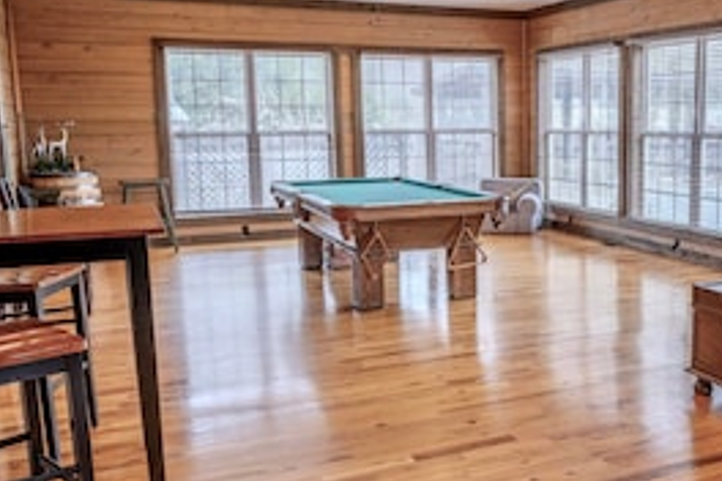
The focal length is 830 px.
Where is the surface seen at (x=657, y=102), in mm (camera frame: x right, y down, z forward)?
(2937, -1368, 7806)

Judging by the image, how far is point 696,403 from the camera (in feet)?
11.8

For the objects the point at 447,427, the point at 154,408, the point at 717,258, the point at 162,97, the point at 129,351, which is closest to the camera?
the point at 154,408

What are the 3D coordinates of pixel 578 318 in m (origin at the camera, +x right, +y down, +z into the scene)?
(1.43, 0.51, 5.26)

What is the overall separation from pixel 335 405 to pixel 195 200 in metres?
5.89

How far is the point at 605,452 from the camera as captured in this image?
3144 millimetres

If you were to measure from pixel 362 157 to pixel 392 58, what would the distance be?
3.91 feet

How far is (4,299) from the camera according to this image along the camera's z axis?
11.5 feet

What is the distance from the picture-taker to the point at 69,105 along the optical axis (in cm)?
890

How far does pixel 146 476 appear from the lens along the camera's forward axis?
3.25 meters

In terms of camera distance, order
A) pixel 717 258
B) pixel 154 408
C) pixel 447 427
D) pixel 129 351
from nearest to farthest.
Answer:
pixel 154 408
pixel 447 427
pixel 129 351
pixel 717 258

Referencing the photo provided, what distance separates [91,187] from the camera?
7.80 meters

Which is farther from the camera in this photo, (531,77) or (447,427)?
(531,77)

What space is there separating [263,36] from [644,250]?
15.1 ft

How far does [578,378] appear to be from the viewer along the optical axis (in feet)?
13.3

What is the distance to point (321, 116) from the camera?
9599 millimetres

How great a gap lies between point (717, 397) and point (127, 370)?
9.81 feet

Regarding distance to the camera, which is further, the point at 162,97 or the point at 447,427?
the point at 162,97

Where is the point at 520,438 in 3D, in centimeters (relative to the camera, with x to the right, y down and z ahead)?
(67, 81, 335)

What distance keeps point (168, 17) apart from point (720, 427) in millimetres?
7299

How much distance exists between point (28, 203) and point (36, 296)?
2394 millimetres

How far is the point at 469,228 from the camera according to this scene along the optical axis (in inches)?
225

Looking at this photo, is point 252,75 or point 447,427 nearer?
point 447,427
